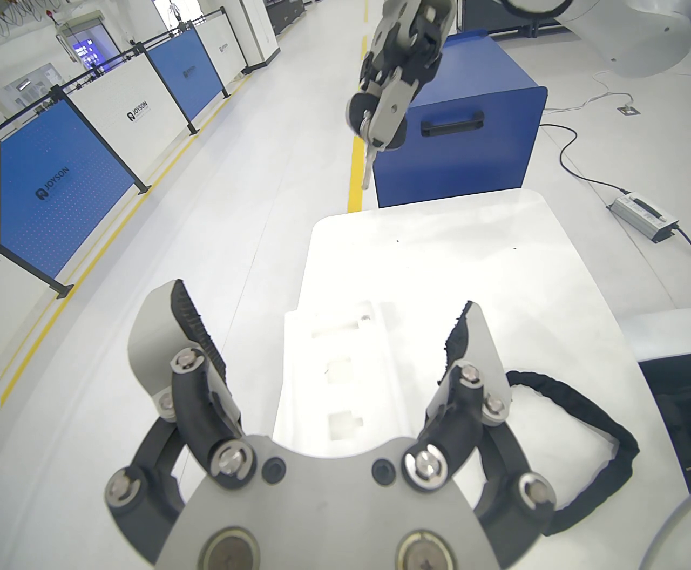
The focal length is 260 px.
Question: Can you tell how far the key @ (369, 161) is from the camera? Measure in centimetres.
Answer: The camera is 23.7 cm from the key @ (369, 161).

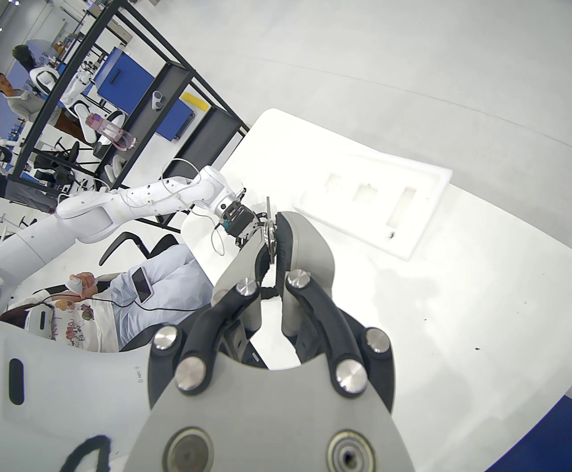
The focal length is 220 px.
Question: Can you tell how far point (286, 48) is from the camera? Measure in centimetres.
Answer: The camera is 185.9 cm from point (286, 48).

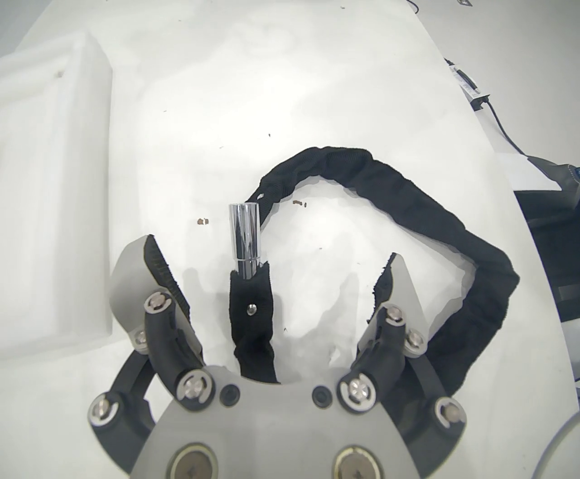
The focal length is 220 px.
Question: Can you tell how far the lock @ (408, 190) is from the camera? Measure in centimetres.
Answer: The camera is 16.7 cm from the lock @ (408, 190).

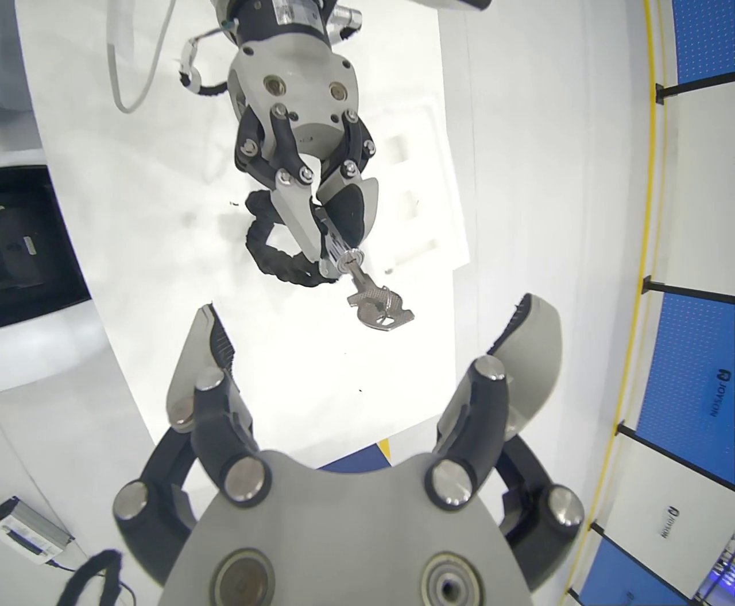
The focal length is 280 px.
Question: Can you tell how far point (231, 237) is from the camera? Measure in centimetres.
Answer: The camera is 40.5 cm from point (231, 237).

